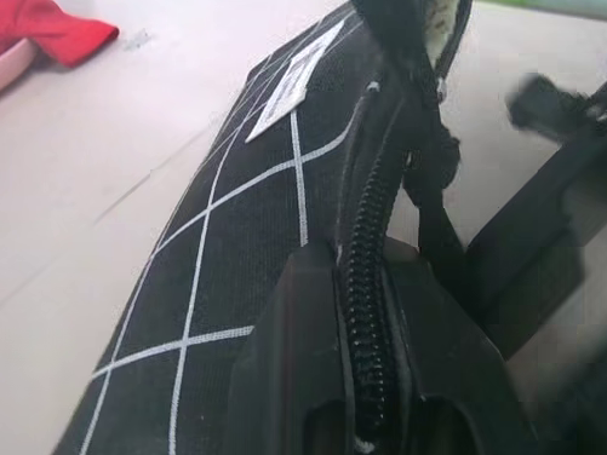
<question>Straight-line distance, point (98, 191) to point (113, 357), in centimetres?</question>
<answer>Somewhere around 15.7 centimetres.</answer>
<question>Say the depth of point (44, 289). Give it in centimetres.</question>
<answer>Its depth is about 22.9 centimetres.</answer>
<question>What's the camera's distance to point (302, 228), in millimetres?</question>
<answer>I'd estimate 113 millimetres.</answer>
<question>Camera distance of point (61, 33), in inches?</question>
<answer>I'd say 16.3 inches.</answer>
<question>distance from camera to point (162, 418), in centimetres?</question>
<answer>11.8 centimetres from the camera.</answer>
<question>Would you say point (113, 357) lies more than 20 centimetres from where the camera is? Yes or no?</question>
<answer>no</answer>
